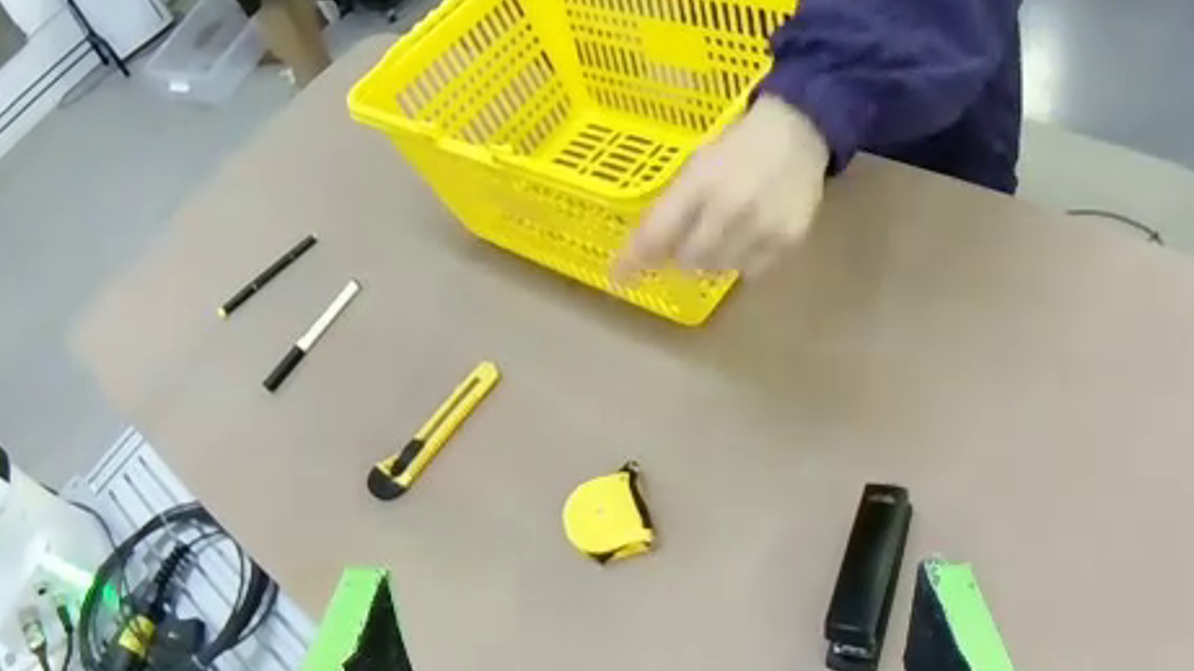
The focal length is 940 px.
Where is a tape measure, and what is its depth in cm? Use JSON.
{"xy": [607, 516], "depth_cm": 63.4}
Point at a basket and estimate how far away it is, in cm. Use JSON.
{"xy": [550, 99], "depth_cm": 92.6}
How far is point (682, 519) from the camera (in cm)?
64.3
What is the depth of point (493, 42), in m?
0.858
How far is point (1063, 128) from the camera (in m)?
2.019
